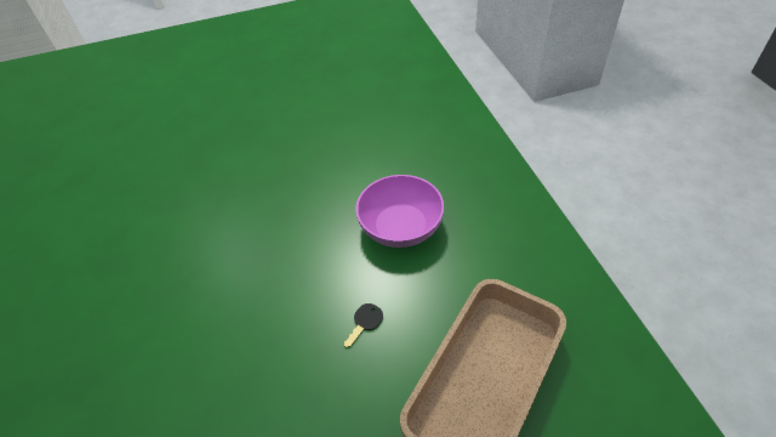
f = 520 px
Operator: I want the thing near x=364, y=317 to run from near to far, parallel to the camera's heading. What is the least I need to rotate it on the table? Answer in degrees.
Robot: Approx. 38 deg
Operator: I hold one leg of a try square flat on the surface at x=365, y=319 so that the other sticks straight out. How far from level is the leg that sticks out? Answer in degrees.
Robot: Approx. 90 deg
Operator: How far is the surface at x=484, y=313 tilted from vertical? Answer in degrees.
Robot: Approx. 90 deg
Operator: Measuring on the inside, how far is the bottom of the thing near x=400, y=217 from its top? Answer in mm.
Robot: Approx. 29 mm
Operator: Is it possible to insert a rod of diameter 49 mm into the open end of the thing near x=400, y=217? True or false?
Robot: True
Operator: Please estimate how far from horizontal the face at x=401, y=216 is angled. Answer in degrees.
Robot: Approx. 0 deg
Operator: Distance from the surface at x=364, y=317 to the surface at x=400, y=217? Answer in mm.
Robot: Approx. 131 mm
